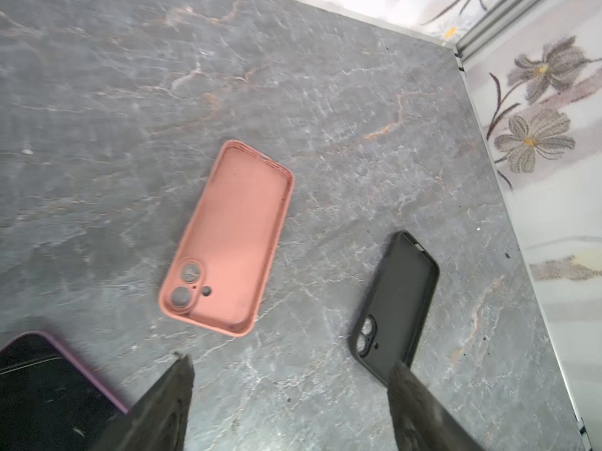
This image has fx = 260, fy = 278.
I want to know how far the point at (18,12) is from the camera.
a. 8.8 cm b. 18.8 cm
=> b
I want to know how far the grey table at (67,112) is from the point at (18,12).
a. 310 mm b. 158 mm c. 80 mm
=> c
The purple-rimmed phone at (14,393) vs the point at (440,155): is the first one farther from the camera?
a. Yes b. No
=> b
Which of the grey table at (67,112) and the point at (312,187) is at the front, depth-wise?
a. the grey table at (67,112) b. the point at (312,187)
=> a
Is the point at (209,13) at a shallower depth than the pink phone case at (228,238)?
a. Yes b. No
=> b
